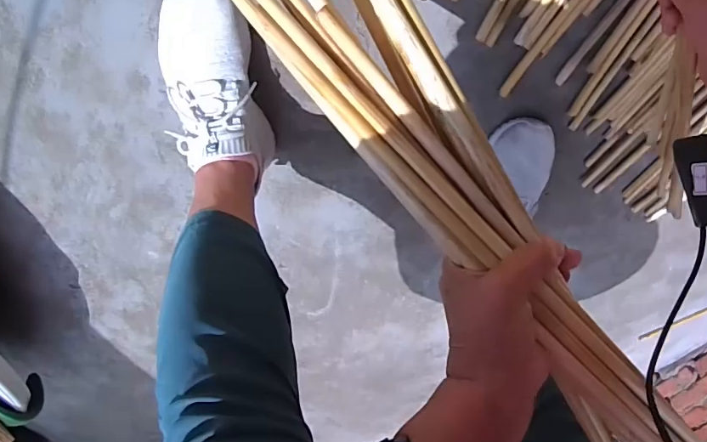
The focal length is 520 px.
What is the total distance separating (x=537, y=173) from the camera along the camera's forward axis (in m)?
0.617

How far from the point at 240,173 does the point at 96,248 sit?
0.414m

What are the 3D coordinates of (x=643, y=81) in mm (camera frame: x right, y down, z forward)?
(357, -172, 561)

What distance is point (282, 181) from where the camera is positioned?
686mm

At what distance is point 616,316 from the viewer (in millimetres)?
1059

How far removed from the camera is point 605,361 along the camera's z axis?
0.989ft

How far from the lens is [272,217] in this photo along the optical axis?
0.737 meters

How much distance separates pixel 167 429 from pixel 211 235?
0.170 metres

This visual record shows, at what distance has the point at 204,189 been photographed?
19.17 inches

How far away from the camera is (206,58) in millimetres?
479

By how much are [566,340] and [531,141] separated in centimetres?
34.8

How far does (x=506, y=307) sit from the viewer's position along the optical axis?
0.270 m

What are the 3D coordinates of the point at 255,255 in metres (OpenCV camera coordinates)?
(-0.089, 0.031, 0.466)

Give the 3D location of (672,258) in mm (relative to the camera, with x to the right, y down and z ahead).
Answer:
(643, 92, 926)

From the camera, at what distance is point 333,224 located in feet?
2.511
